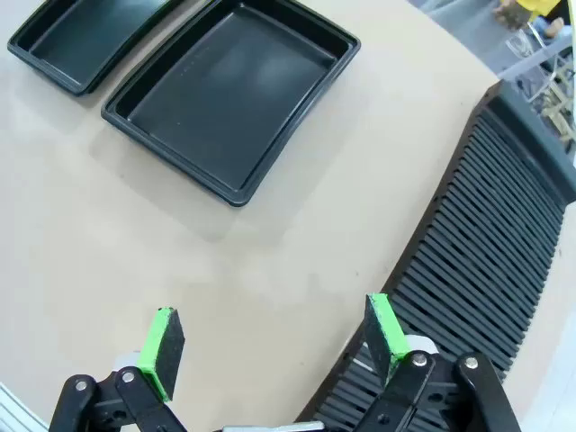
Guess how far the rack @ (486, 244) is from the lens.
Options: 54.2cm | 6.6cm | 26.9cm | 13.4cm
26.9cm
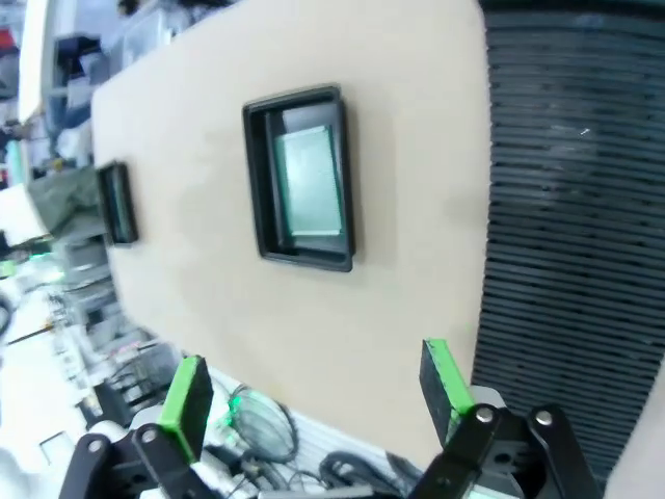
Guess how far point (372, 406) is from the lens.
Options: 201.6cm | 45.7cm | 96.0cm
45.7cm
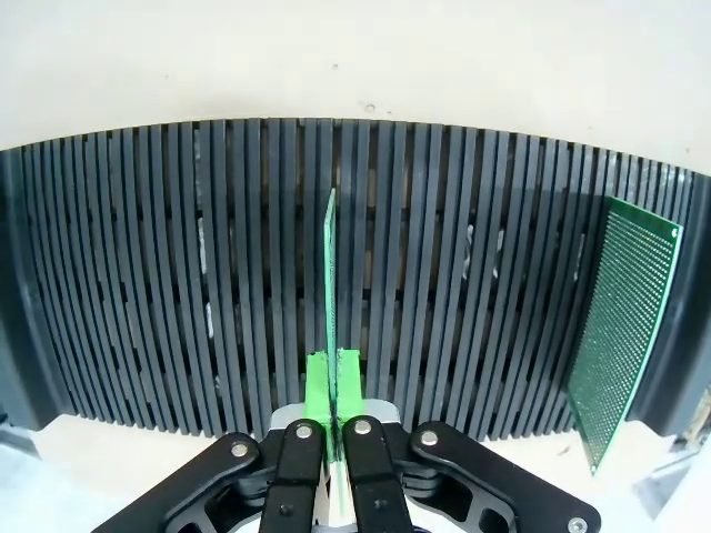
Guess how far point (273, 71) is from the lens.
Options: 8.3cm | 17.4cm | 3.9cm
17.4cm
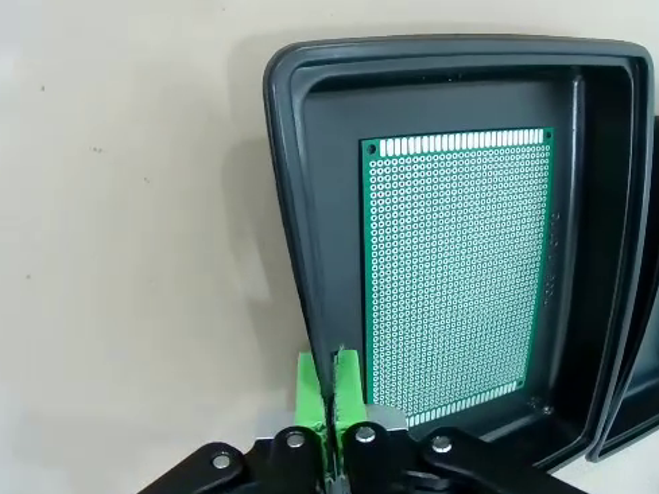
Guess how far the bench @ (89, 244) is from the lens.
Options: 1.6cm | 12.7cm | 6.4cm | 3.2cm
12.7cm
